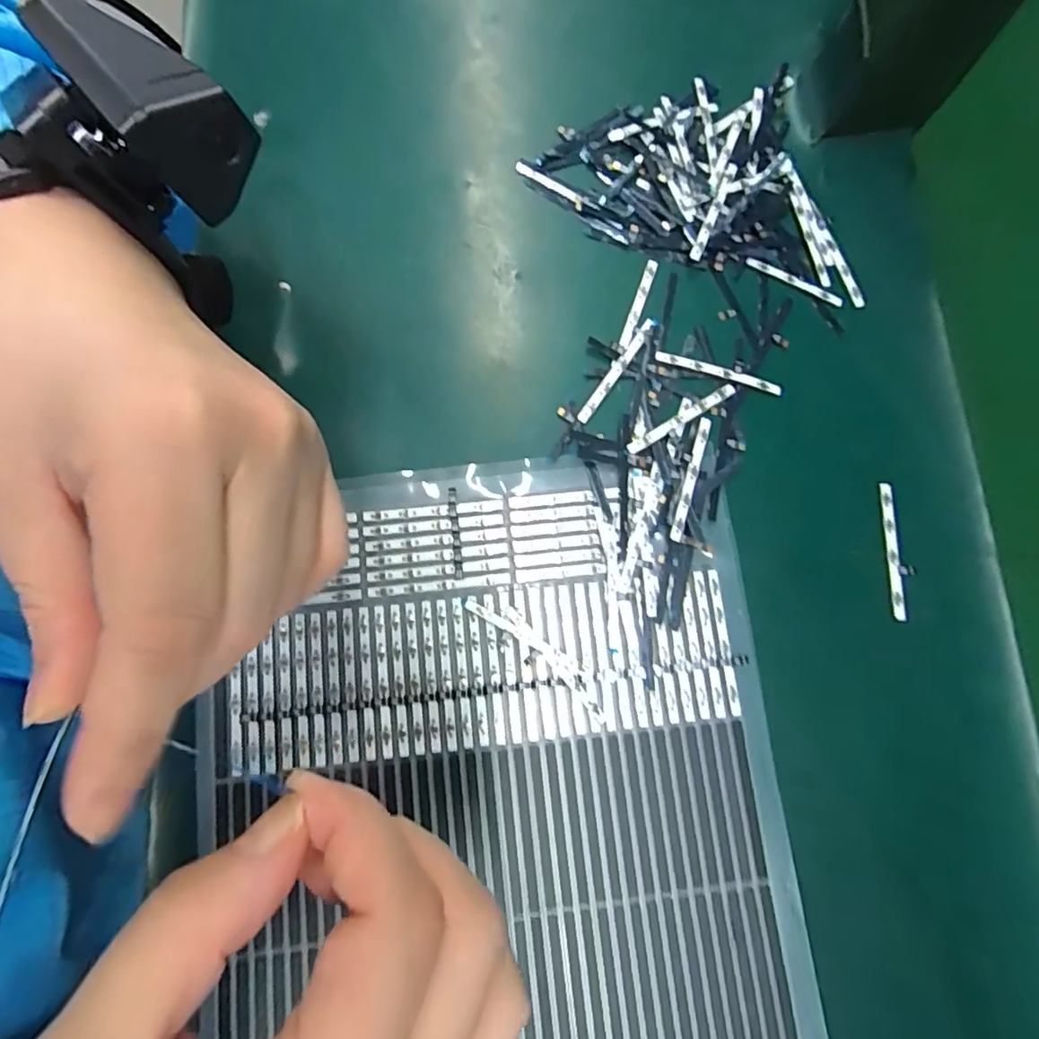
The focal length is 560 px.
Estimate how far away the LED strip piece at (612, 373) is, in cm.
25.6
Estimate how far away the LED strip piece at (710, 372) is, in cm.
25.8
